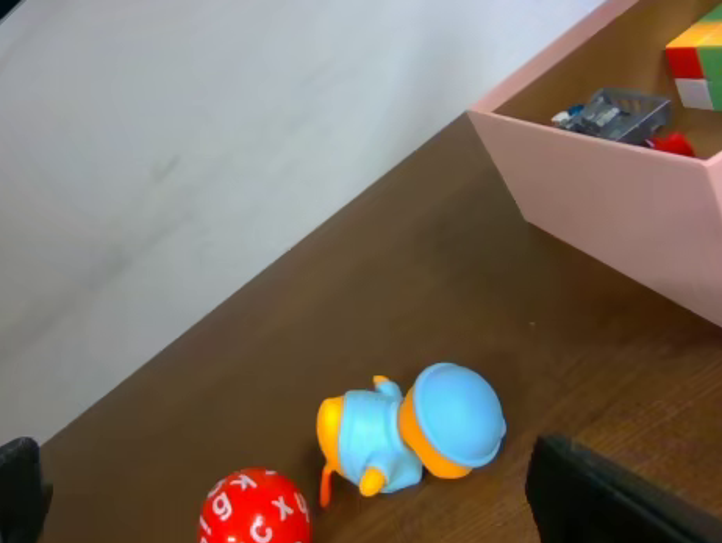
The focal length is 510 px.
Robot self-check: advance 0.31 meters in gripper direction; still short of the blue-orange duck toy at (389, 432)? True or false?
False.
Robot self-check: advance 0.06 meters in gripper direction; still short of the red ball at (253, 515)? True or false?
True.
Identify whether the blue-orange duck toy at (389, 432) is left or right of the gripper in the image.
right
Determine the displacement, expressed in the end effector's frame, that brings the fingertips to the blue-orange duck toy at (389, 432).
0.054 meters to the right, 0.123 meters down and 0.142 meters forward.
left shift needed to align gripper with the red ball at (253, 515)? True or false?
True.
